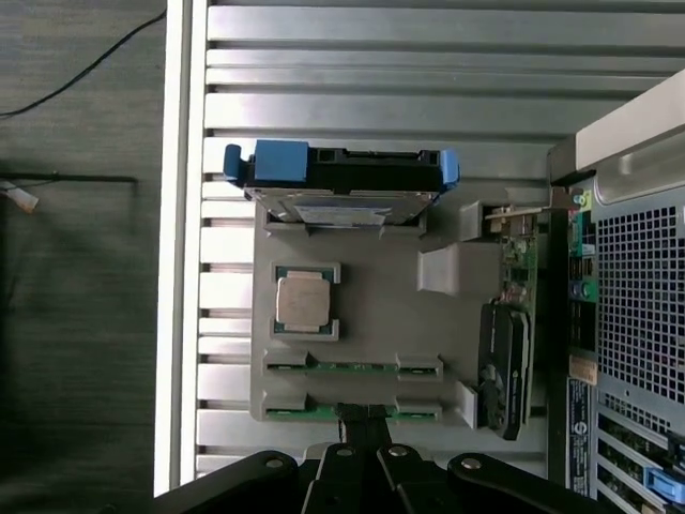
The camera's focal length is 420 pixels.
Q: From this vantage point, how far off is pixel [147, 99]? [centimeters] Round it.
A: 126
Q: How much distance lies between pixel [408, 25] and pixel [535, 486], point to point? [centimeters] Round it.
A: 39
Q: what's the real distance pixel [147, 99] to pixel [663, 237]
[centimeters] Round it.
A: 136
Q: In this picture, how far from the camera is pixel [408, 25]? [centimeters] Round it.
A: 38
Q: What's the additional depth of pixel [96, 357] compared with pixel [222, 261]? [centimeters] Round it.
A: 85
Q: How much is the distance from pixel [222, 261] to pixel [242, 317]? [centimeters] Round it.
A: 5
Q: Does pixel [242, 317] fall at a range of less than 15 centimeters from the camera? (yes/no)
A: no
